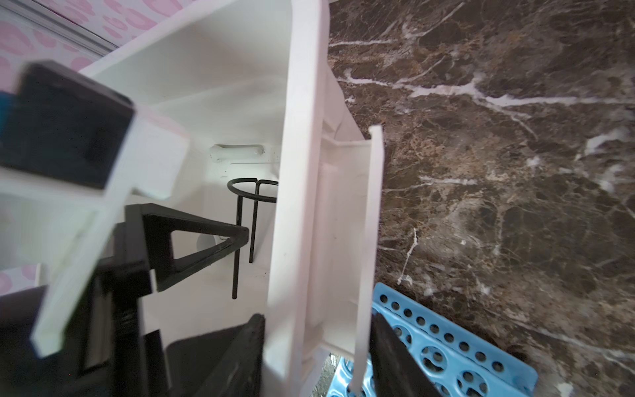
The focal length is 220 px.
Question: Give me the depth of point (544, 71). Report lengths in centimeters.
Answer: 18.2 cm

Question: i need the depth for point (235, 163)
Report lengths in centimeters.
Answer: 34.3 cm

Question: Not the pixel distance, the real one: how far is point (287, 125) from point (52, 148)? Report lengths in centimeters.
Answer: 7.1 cm

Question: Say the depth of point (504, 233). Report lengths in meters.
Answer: 0.186 m

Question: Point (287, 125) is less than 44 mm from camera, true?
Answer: No

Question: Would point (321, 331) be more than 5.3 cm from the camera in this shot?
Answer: Yes

